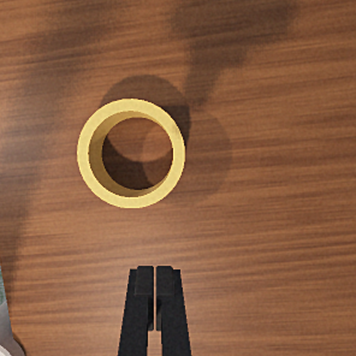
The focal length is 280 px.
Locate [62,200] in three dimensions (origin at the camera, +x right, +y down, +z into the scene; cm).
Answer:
(-12.8, 2.4, 29.6)

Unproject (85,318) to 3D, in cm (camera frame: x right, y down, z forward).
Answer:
(-10.7, 16.3, 31.0)

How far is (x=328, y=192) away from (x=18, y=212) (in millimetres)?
331

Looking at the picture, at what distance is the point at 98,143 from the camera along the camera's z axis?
27.2 centimetres

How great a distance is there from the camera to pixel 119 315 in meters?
0.311

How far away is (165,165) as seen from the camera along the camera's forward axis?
0.295 m

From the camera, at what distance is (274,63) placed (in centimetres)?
28.7

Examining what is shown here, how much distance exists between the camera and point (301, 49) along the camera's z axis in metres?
0.286

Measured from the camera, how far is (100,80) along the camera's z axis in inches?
11.21

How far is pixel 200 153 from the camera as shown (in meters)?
0.294

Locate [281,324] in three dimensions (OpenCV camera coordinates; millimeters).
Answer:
(111, 161, 315)

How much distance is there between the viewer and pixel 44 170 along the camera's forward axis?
292mm

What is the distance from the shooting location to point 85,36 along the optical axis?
0.919 ft

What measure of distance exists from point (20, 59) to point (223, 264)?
30.3 centimetres

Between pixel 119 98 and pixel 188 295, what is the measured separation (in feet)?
0.739

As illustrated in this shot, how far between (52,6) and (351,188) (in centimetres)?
35.1
